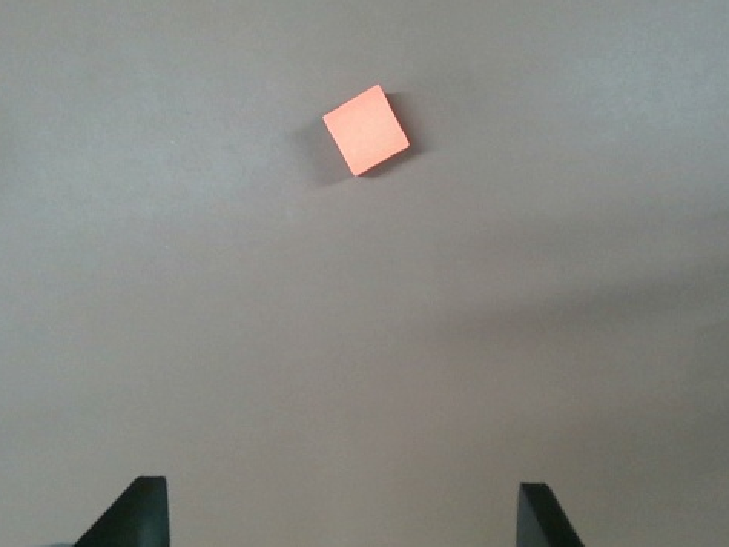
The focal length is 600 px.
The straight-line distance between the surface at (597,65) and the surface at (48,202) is 58 cm.
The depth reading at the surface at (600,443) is 66 cm.
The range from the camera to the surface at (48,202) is 62 cm.
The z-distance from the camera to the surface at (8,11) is 59 cm.
